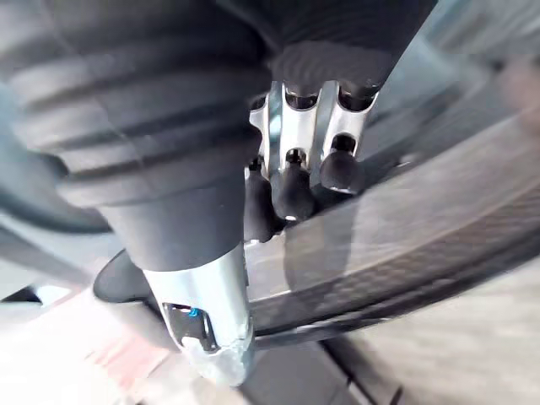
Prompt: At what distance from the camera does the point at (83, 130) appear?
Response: 4.1 centimeters.

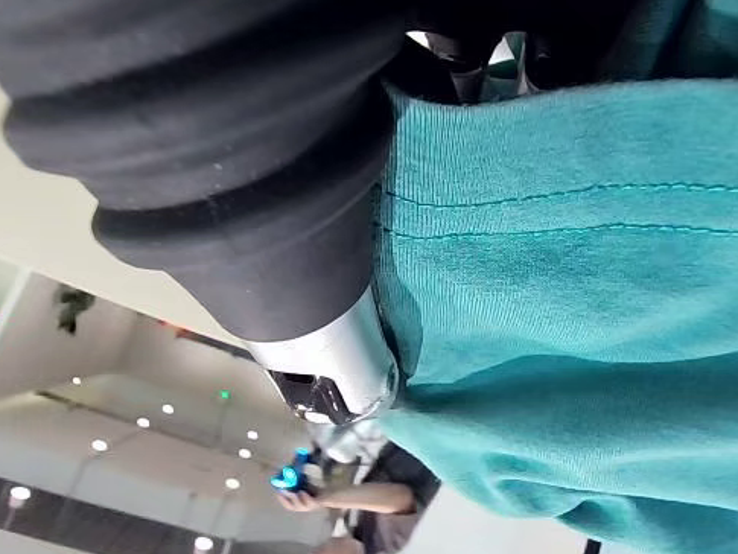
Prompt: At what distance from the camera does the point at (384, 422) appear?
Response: 11.7 centimeters.

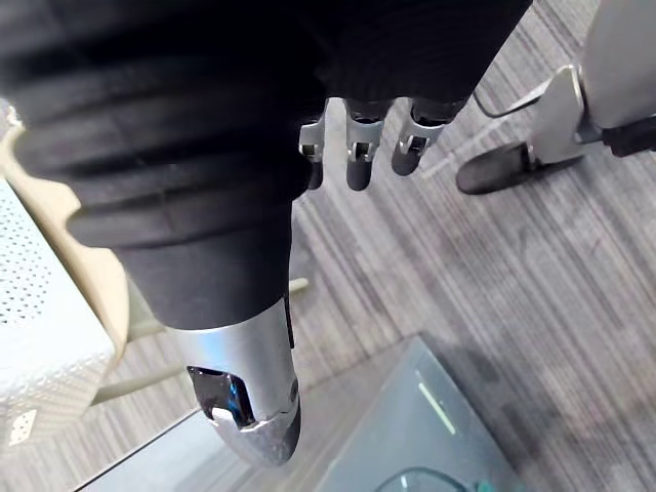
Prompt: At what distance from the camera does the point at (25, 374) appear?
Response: 32.9 centimeters.

